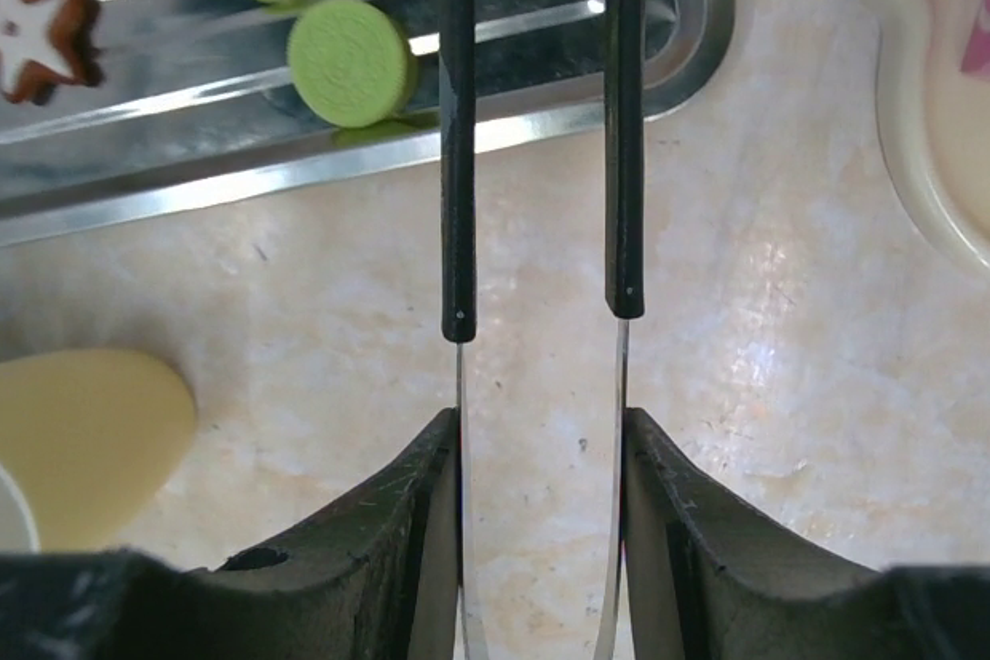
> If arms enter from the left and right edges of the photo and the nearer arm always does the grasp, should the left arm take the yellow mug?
Yes
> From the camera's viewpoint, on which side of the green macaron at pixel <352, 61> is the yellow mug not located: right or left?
Right
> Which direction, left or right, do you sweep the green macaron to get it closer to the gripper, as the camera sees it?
Right
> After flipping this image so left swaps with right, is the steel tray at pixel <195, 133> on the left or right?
Right
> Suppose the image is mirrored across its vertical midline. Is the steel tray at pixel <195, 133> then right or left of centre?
Right
